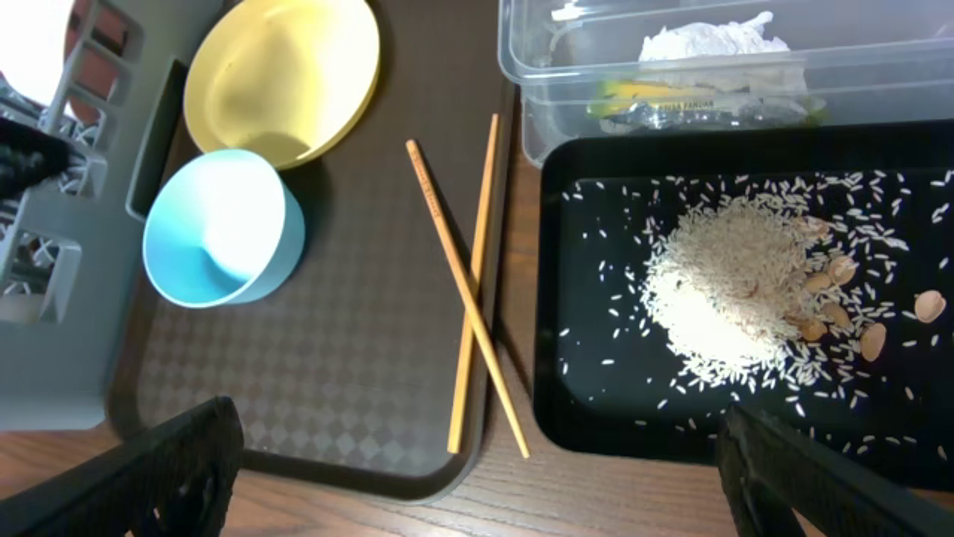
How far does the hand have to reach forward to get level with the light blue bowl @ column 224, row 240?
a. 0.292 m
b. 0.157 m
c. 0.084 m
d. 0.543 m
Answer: a
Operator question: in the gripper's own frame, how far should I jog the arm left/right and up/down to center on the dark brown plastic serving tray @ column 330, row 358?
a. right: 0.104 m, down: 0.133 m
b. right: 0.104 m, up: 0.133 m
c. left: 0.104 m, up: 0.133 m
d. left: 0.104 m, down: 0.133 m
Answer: d
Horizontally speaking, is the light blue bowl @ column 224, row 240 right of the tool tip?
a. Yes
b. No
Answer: b
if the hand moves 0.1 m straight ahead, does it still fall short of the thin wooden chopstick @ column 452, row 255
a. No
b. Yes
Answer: b
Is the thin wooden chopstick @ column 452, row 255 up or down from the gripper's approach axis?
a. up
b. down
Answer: b
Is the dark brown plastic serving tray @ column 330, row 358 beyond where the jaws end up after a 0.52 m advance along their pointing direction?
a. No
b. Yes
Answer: a
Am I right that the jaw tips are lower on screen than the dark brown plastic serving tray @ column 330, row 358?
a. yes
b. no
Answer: a
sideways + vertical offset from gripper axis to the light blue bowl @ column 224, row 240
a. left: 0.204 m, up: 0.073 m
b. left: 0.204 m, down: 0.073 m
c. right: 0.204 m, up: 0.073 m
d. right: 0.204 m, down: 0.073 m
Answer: b
